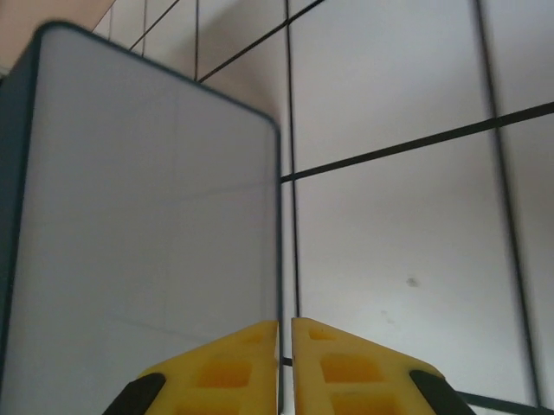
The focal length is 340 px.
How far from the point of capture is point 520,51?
0.407 feet

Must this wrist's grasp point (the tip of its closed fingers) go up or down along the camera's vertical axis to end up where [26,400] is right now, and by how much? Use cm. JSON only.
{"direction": "down", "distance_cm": 2.2}

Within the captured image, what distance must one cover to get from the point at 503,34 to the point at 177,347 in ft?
0.582

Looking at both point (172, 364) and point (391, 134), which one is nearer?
point (172, 364)

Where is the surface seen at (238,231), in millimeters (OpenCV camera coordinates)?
(-19, 10, 174)

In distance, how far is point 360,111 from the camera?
6.61 inches

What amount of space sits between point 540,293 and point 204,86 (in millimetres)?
161

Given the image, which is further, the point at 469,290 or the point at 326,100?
the point at 326,100

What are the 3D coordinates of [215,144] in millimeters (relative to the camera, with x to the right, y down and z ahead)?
(-30, -33, 170)

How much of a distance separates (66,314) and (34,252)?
2.2 centimetres

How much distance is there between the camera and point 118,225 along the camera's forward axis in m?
0.127

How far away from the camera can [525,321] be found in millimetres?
114

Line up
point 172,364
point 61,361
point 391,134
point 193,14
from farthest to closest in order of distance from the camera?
point 193,14
point 391,134
point 61,361
point 172,364

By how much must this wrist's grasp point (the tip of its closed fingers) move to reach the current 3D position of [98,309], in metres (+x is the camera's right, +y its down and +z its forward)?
(-0.064, 0.000, 0.025)

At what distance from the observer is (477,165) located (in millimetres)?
130

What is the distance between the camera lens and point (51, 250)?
110mm

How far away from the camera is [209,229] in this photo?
0.160 metres

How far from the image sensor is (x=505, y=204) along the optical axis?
12.2 centimetres

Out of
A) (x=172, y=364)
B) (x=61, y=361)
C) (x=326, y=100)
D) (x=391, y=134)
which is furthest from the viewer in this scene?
(x=326, y=100)

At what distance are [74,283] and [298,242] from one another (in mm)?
107

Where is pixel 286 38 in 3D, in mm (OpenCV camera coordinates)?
(6, -107, 210)

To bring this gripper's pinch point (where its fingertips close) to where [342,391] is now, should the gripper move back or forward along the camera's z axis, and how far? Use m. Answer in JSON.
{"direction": "back", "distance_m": 0.035}

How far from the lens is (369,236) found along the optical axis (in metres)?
0.157

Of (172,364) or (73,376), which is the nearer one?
(172,364)

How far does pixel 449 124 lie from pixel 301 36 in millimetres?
108

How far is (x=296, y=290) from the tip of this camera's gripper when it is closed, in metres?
0.091

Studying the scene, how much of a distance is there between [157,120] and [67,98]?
35 millimetres
